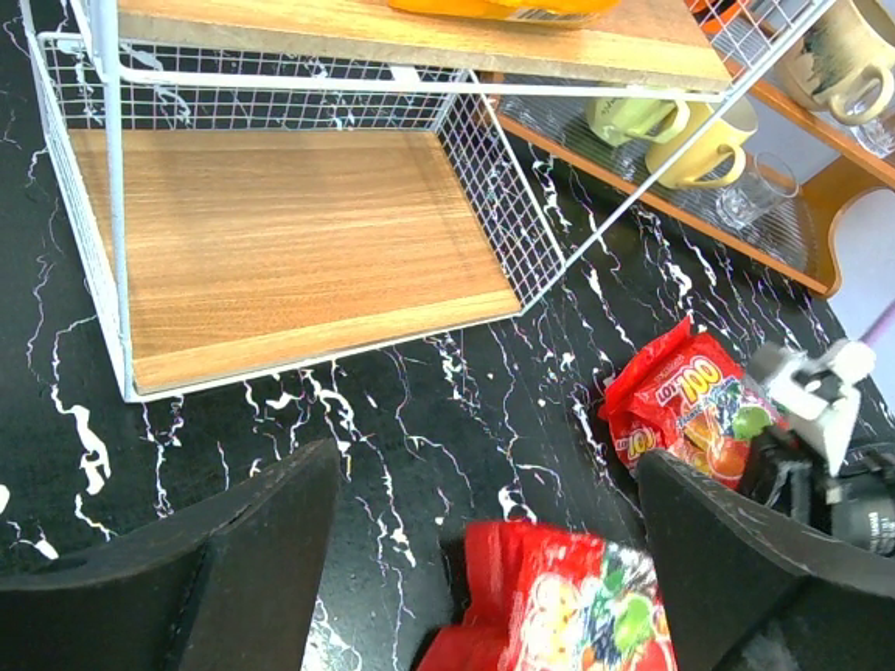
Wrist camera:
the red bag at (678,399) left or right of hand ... Right.
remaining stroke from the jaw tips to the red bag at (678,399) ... 23 centimeters.
